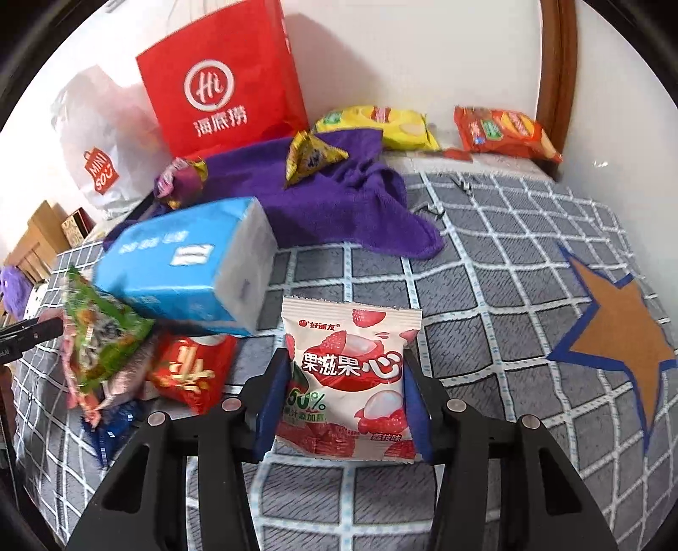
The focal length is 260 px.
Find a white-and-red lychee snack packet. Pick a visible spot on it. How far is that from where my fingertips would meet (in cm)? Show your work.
Where the fingertips would meet: at (346, 360), depth ≈ 12.9 cm
White-and-red lychee snack packet: at (344, 404), depth ≈ 9.6 cm
Forward = object depth − fingertip depth = 9.6 − 12.9 = -3.3 cm
Right of the fingertips ≈ -0.1 cm
Down from the fingertips ≈ 1.0 cm
Distance = √(forward² + right² + down²) = √((-3.3)² + (-0.1)² + 1.0²) = 3.4 cm
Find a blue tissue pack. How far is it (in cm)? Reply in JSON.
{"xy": [194, 268], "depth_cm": 12.5}
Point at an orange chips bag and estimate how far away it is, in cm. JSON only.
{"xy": [486, 131], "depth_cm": 31.2}
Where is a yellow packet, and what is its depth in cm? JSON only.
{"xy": [406, 131], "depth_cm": 31.6}
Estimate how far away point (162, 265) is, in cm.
13.1
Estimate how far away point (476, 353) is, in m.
0.130
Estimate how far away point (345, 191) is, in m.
0.230
